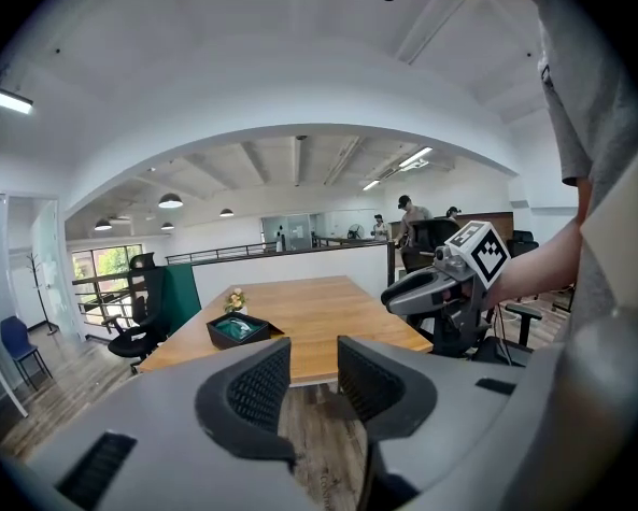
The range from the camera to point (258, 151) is 393.7 centimeters.
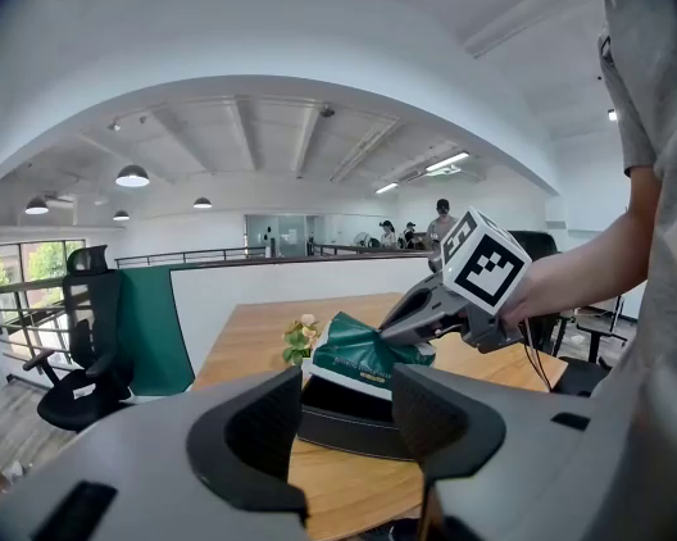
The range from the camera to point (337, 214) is 598.7 centimeters.
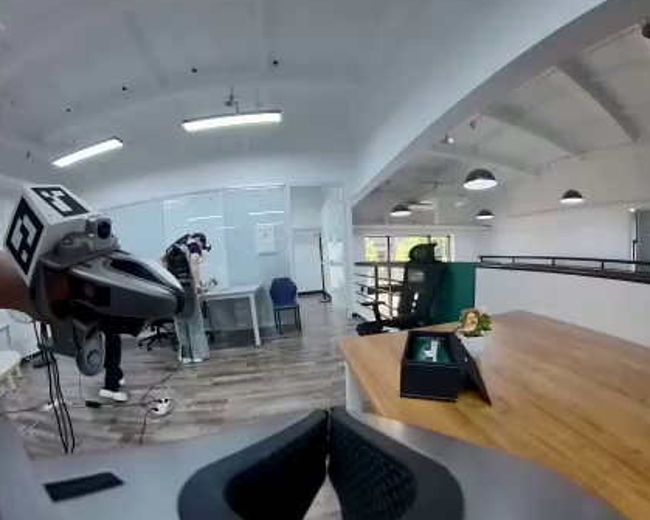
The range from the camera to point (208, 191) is 374.5 centimeters.
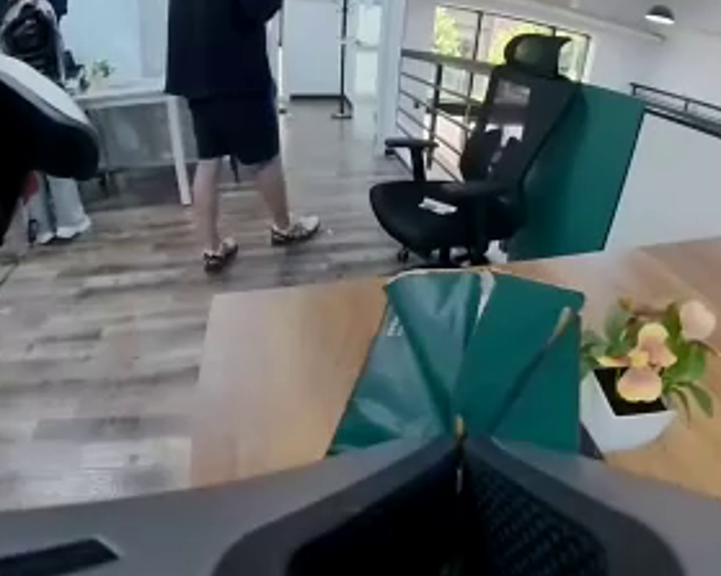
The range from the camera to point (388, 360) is 14.0 centimeters.
